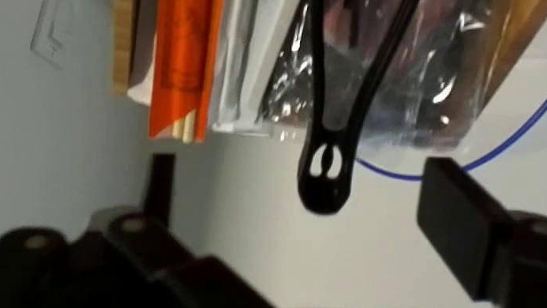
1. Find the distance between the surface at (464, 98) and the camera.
26.3 centimetres.
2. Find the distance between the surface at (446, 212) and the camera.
15.6 centimetres.
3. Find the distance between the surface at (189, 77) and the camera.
26.4 centimetres.
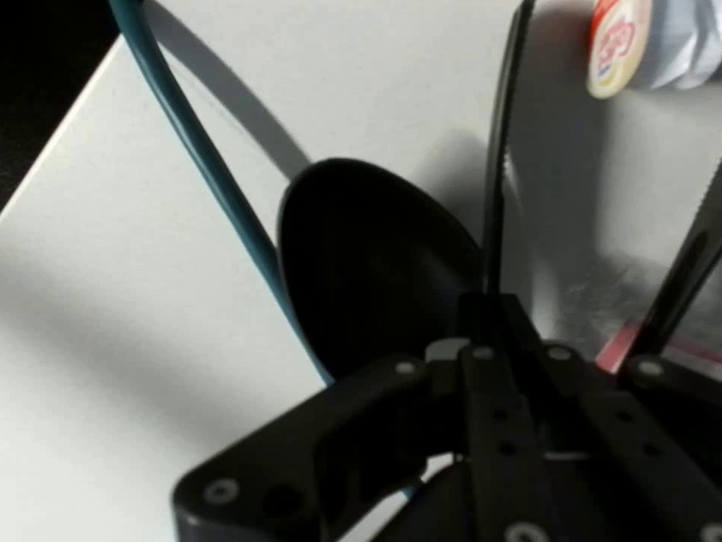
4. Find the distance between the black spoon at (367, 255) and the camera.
17.1 centimetres.
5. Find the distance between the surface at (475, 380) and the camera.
11.3 centimetres.
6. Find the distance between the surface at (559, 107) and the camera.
17.1 centimetres.
